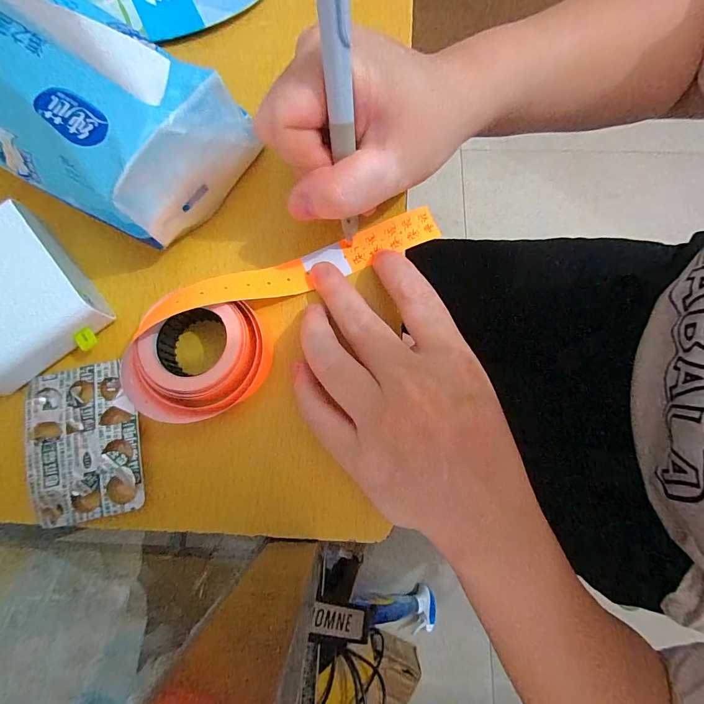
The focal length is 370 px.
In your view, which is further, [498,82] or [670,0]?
[670,0]

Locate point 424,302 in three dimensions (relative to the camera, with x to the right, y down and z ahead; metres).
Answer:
(0.035, -0.024, 0.180)

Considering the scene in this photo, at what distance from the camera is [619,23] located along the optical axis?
0.728 ft

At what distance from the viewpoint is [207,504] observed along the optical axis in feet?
0.62

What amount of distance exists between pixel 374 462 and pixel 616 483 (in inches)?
14.13

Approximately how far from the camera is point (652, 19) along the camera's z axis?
0.22 metres

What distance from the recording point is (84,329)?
191 millimetres

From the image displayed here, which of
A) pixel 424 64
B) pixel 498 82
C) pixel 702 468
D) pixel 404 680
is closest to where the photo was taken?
pixel 424 64

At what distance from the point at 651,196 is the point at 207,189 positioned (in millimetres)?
1184

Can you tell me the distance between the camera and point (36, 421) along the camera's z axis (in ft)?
0.63

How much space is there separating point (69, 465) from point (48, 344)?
6.2 centimetres

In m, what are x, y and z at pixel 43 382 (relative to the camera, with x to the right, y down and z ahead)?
(-0.164, 0.016, 0.198)

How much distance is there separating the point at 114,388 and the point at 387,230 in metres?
0.17

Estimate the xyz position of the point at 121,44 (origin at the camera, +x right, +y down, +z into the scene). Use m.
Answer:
(-0.093, -0.124, 0.150)

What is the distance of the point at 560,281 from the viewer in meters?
0.44

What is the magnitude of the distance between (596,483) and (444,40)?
110.8 cm

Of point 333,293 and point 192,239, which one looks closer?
point 333,293

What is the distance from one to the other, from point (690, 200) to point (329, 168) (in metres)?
1.19

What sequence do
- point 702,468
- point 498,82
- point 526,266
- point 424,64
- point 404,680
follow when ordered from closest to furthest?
point 424,64 → point 498,82 → point 702,468 → point 526,266 → point 404,680

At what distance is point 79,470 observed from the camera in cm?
18.6

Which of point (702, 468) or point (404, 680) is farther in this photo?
point (404, 680)

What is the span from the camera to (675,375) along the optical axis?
26.1 centimetres

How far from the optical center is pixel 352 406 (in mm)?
166
